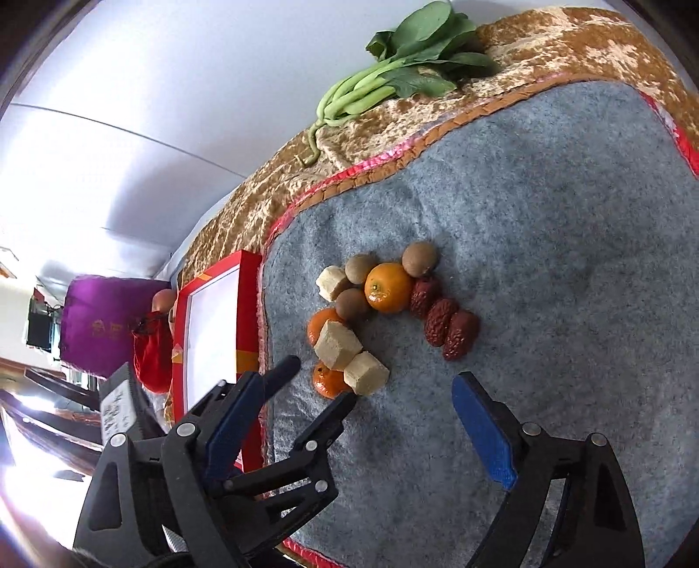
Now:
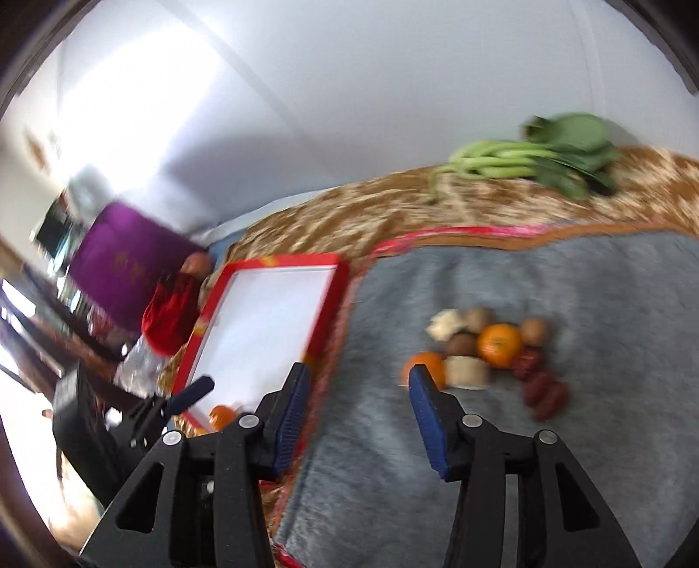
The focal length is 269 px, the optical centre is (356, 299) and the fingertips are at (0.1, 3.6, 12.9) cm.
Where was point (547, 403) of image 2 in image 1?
[456, 337]
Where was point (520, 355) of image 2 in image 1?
[412, 291]
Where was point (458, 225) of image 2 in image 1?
[328, 177]
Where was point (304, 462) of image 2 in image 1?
[269, 447]
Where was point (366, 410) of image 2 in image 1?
[298, 385]
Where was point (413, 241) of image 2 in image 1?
[294, 210]
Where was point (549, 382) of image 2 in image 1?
[450, 312]
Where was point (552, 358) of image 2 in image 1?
[450, 283]
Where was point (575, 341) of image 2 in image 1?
[471, 254]
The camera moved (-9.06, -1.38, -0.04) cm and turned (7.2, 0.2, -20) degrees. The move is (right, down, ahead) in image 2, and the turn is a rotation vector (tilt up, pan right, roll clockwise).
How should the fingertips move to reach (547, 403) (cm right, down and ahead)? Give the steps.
Match in image 1: (456, 337)
Lens distortion: too large to triangulate
Depth ≈ 13.8 cm
Right of the camera ≈ 13.0 cm
Down from the camera ≈ 7.0 cm
Offset = (right, down, depth) - fingertips = (13.0, 7.0, 13.8) - (0.1, 3.6, 12.9) = (12.9, 3.4, 0.9) cm
Between the fingers? no
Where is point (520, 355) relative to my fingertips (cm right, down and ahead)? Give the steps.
Match in image 1: (412, 291)
Lens distortion: too large to triangulate
Depth ≈ 16.6 cm
Right of the camera ≈ 12.0 cm
Down from the camera ≈ 4.0 cm
Offset = (right, down, depth) - fingertips = (12.0, 4.0, 16.6) - (0.1, 3.6, 12.9) = (11.9, 0.4, 3.7) cm
Between the fingers? no
